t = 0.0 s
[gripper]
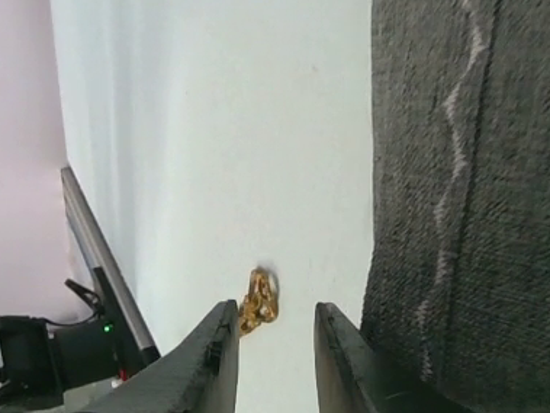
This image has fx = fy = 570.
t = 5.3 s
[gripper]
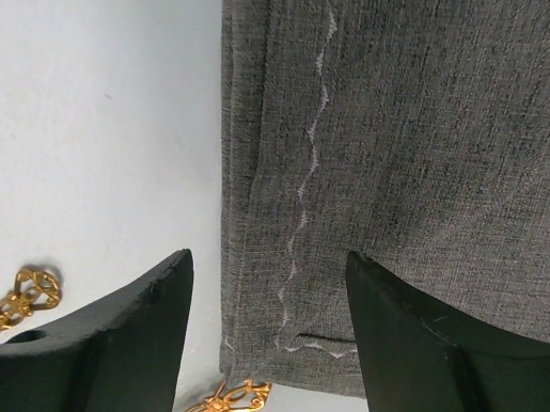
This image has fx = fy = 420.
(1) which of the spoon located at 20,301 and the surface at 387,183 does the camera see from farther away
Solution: spoon located at 20,301
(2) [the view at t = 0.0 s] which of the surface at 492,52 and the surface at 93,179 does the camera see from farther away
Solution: surface at 93,179
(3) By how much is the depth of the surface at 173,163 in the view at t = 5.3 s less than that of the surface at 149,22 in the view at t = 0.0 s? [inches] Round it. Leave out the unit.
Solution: 7
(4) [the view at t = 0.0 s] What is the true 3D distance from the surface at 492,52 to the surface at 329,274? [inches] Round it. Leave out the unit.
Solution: 5
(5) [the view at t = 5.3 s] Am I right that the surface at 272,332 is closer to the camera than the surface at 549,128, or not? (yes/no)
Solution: no
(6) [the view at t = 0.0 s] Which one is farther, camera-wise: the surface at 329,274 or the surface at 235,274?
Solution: surface at 235,274
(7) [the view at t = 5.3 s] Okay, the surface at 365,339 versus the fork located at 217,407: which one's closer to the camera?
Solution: surface at 365,339
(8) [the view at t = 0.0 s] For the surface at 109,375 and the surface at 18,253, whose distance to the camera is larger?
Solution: surface at 18,253
